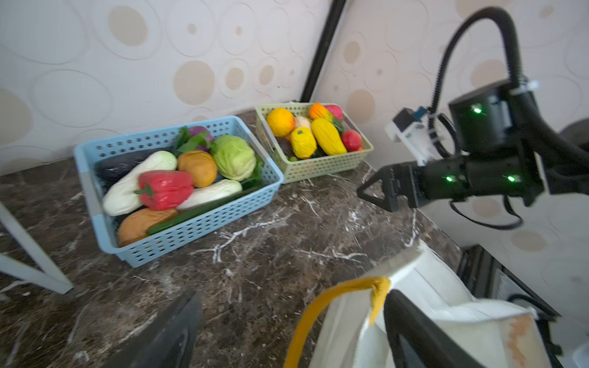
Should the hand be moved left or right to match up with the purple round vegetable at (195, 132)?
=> left
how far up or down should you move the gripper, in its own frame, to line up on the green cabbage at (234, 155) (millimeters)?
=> down 48 millimeters
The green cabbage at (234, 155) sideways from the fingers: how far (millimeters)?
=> left 110 millimeters
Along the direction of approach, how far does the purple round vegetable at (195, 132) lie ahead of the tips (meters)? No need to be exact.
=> about 0.36 meters
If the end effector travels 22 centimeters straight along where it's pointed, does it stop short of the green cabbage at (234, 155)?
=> yep
